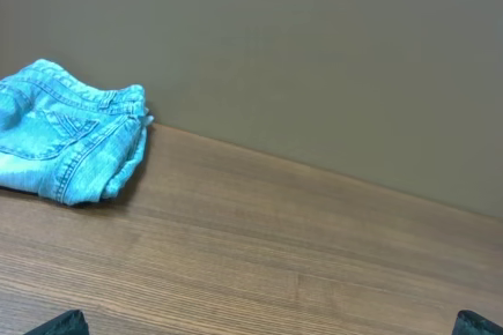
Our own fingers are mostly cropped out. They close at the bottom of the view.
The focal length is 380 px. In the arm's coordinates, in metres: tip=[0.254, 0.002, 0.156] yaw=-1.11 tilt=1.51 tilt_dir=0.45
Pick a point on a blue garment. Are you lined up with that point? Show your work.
Blue garment: pixel (35, 133)
Going straight down, the gripper lands: below the image
Gap right in the image ~ -0.242 m
Gap up in the image ~ 0.337 m
Image right, in the arm's axes = (cos(yaw), sin(yaw)) = (cos(-1.11), sin(-1.11)) = (0.445, -0.896)
Image up, in the arm's axes = (-sin(yaw), cos(yaw)) = (0.896, 0.445)
Move = gap right * image right + gap up * image up = -0.242 * (0.445, -0.896) + 0.337 * (0.896, 0.445) = (0.194, 0.367) m
Target = tip + move = (0.254, 0.002) + (0.194, 0.367) = (0.448, 0.369) m
Length of the move = sqrt(0.194**2 + 0.367**2) = 0.415 m
Lined up (within 0.02 m)? 0.415 >= 0.02, so no
